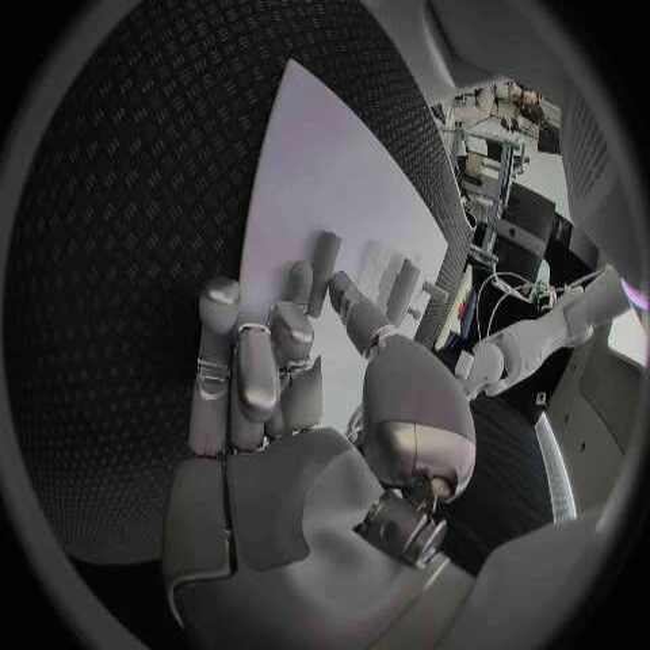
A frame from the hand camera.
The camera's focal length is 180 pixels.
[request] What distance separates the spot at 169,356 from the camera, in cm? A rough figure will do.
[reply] about 9cm
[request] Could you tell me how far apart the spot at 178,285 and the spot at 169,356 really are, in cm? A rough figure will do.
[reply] about 4cm
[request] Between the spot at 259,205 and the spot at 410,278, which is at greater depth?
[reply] the spot at 410,278
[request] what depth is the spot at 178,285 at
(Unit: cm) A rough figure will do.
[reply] about 8cm
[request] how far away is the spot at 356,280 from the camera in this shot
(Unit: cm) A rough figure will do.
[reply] about 17cm
